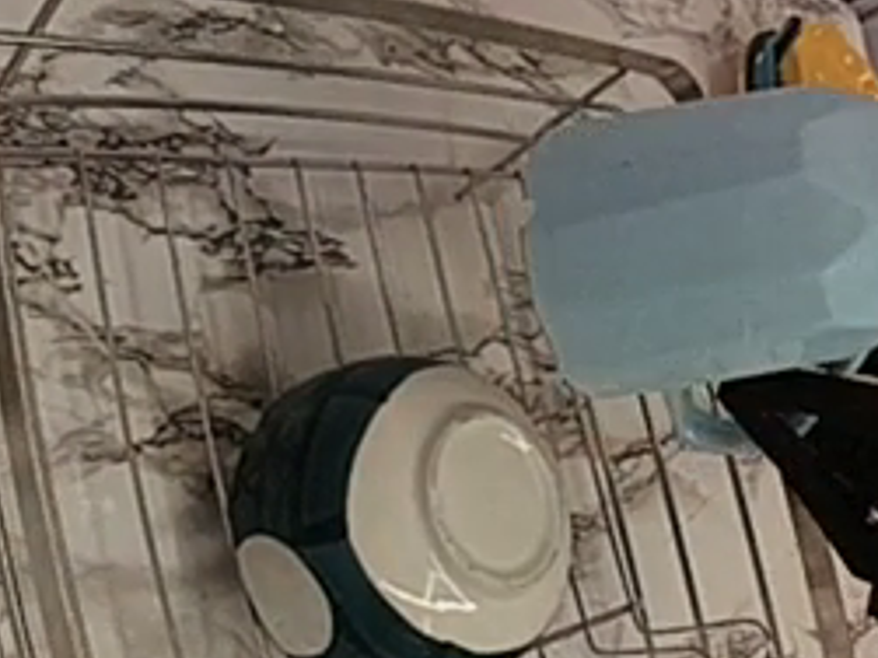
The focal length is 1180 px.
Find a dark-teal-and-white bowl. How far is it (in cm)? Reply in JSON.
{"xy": [397, 498], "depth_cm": 33.4}
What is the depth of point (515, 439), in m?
0.369
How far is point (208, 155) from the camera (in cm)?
42.4
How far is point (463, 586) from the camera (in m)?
0.339
